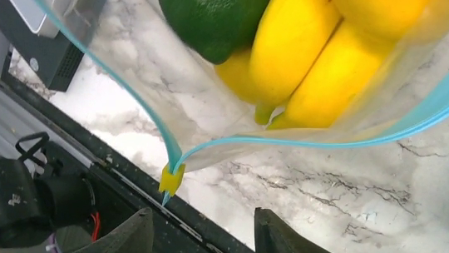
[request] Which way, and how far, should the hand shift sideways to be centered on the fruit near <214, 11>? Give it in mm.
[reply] Right: 4 mm
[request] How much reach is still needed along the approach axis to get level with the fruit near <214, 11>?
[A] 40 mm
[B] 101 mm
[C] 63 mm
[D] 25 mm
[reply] [C] 63 mm
